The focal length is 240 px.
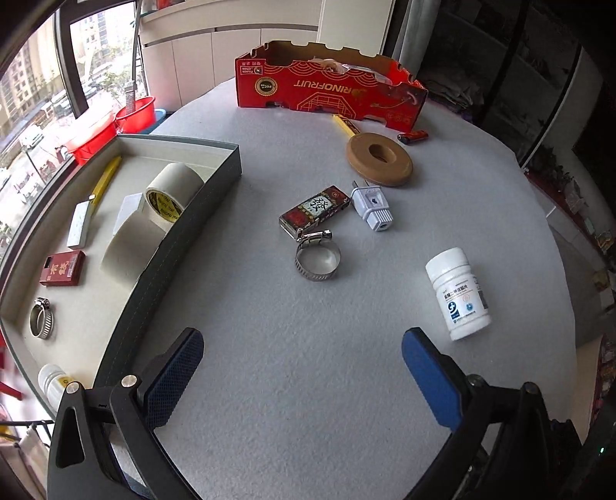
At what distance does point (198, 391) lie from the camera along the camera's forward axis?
0.131 meters

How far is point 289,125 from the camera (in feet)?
0.951

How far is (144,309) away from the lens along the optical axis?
0.137m

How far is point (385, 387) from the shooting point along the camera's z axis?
0.143 meters

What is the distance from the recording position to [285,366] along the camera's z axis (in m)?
0.146

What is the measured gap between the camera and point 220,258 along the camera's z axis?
18.1 centimetres

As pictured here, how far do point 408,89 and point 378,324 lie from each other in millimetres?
328

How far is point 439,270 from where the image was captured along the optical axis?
0.165 meters

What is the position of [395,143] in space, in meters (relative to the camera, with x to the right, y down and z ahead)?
(0.120, -0.152, 0.257)

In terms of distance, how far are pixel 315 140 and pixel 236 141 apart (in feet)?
0.329

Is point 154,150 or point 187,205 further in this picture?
point 154,150

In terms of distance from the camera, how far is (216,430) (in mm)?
119

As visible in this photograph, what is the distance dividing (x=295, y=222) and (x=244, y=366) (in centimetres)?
11.8

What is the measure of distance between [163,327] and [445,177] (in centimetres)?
36.6

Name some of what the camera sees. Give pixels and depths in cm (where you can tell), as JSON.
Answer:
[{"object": "dark patterned lighter", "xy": [314, 210], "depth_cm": 20.0}, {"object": "red cardboard carton", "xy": [328, 93], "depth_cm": 28.4}, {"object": "red box", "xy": [61, 266]}, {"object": "metal hose clamp", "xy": [318, 256], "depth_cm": 19.0}, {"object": "white plug adapter", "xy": [373, 209], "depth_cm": 19.8}, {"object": "flat brown ring", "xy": [379, 159]}]

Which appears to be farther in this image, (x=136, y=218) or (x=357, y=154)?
(x=357, y=154)

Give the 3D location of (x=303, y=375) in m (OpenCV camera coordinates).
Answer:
(0.001, 0.075, 0.144)

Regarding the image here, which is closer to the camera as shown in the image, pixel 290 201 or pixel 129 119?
pixel 290 201
